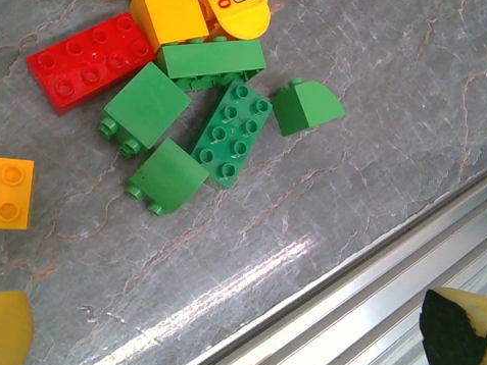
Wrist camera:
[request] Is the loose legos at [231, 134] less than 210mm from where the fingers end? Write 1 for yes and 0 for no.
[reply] 1
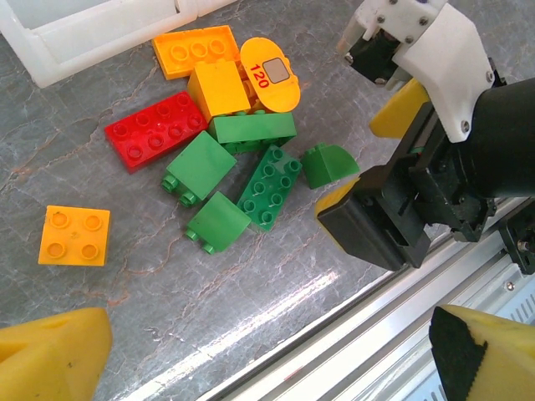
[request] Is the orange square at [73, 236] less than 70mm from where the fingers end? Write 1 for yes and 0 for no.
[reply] 0
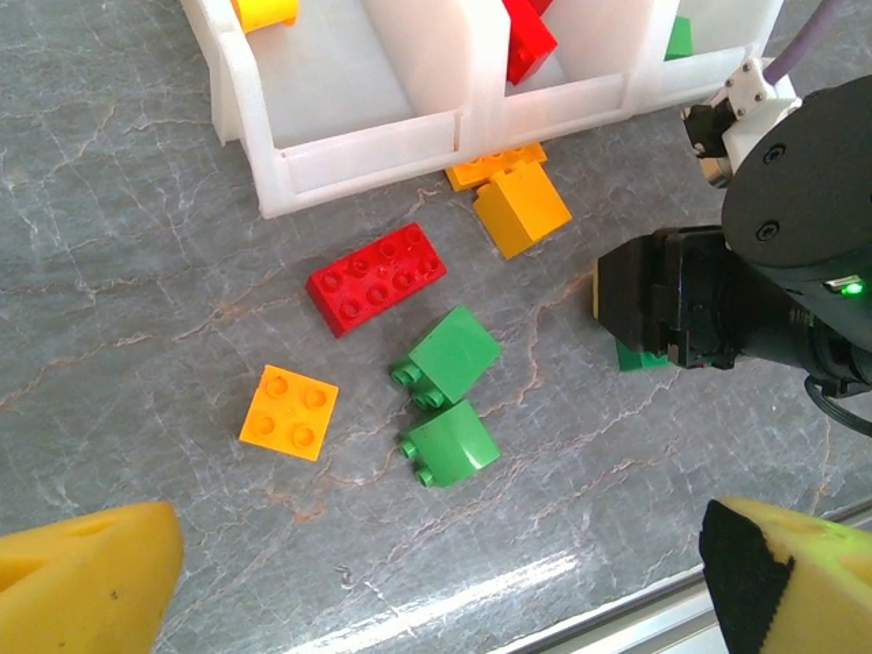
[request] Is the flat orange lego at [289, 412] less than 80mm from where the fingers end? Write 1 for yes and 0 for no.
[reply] 0
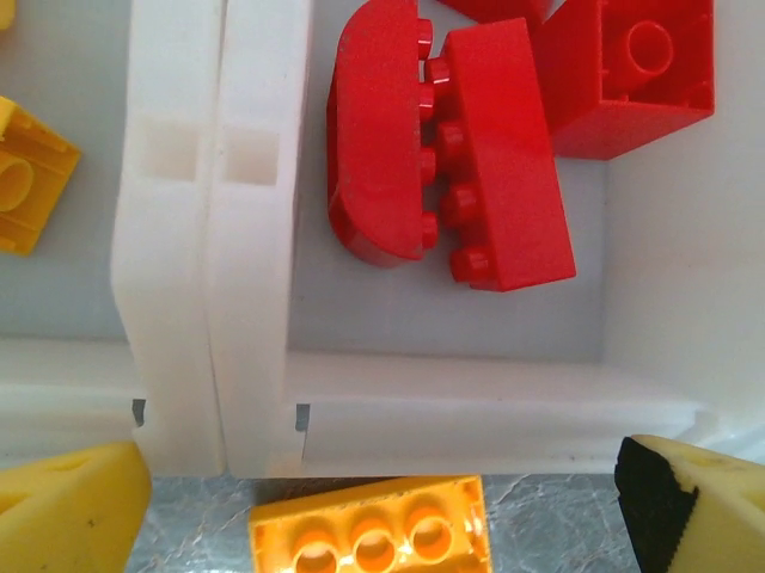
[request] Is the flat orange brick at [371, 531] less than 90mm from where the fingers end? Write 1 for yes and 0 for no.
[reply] 1
